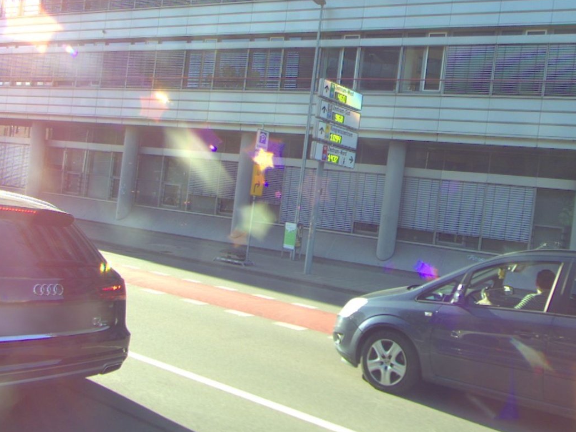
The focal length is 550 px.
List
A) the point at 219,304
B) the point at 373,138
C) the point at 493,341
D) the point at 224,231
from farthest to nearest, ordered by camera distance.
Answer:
the point at 224,231 → the point at 373,138 → the point at 219,304 → the point at 493,341

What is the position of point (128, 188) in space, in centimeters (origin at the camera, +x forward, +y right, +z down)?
(2409, -682, -115)

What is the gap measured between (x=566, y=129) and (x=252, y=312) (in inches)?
452

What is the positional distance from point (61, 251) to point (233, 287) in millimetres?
8527

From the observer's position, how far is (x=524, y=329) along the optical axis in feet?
15.2

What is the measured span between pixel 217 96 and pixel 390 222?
8.22 m

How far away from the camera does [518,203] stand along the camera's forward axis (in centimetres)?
1709

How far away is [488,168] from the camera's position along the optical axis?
17.7 m

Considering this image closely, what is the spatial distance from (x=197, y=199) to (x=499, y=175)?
479 inches

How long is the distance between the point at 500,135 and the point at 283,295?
350 inches

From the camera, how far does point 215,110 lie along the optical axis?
2134 cm

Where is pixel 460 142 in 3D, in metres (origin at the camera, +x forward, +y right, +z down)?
(16.98, 5.42, -2.23)

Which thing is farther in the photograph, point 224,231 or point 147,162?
point 147,162

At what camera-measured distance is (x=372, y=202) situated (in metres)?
19.4

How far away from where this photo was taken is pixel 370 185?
19.4 meters

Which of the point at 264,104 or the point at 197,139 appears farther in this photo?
the point at 197,139

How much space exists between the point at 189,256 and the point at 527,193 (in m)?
10.9

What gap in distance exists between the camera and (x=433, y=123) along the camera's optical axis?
56.8ft

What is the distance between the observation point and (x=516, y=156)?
17.4 m

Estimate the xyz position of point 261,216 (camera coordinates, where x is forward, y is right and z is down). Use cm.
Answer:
(2181, -101, 2)

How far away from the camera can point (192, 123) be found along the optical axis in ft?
72.1

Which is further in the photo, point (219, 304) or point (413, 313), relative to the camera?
point (219, 304)

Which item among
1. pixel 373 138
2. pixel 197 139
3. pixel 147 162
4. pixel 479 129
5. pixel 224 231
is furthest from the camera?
pixel 147 162
